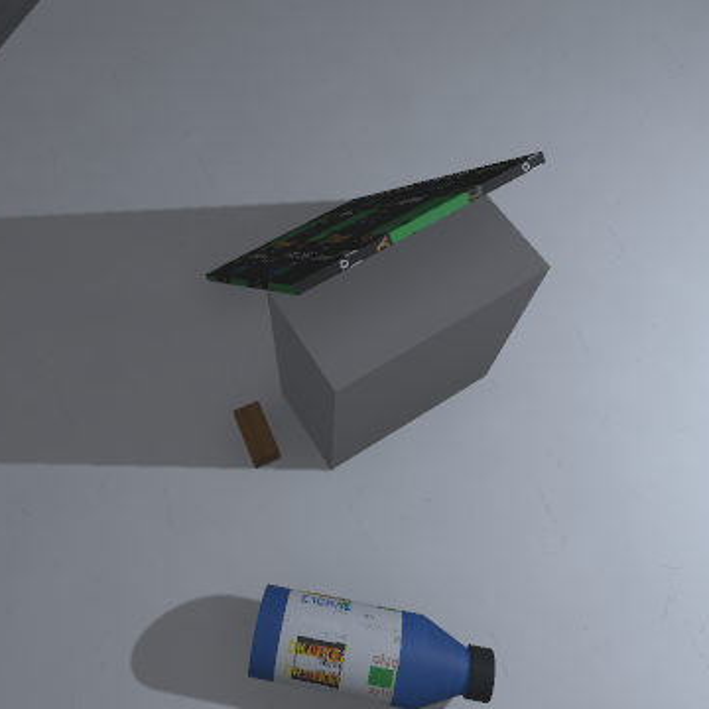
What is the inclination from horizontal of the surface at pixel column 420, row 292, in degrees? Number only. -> 0
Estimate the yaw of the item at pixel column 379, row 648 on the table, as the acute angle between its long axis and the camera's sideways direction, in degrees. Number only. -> 9
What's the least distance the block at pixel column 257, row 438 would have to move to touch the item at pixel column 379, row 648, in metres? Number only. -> 0.082
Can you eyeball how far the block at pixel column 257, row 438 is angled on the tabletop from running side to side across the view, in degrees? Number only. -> 65
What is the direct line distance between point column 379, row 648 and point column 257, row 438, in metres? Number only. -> 0.159
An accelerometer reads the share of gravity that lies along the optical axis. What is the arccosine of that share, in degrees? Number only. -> 24
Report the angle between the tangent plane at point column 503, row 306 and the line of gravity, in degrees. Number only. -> 1
